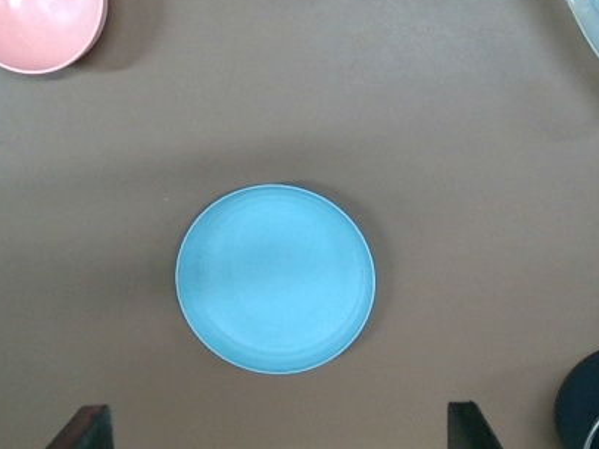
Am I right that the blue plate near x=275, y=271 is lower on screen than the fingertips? No.
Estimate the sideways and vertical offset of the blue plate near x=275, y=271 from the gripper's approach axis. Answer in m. The gripper should go 0.03 m to the left and 0.06 m down.
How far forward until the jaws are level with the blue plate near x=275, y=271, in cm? Close to 43 cm.
